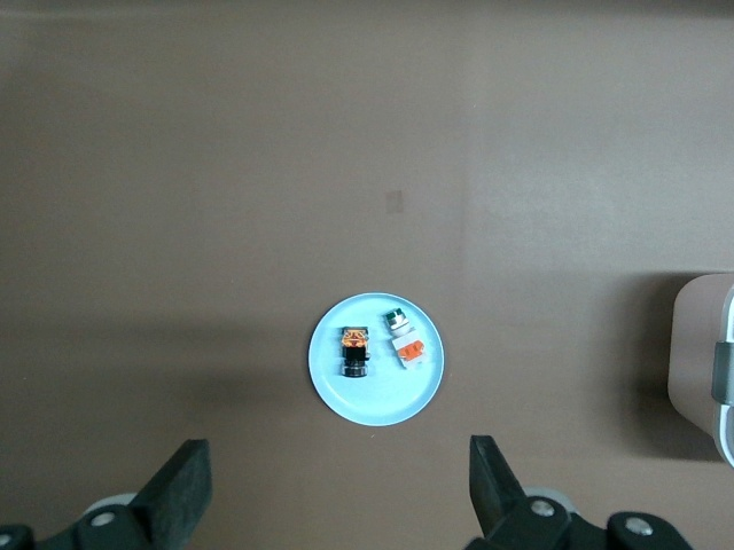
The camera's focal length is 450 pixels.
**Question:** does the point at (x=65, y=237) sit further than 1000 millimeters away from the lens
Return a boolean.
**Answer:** False

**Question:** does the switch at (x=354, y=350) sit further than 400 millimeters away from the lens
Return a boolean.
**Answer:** True

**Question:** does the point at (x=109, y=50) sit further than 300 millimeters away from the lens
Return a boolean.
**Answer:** True

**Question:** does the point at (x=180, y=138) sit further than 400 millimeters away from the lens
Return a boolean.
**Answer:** True

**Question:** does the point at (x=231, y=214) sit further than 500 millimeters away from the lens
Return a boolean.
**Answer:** True

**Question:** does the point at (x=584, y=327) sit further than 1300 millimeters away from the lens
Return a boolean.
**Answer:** False

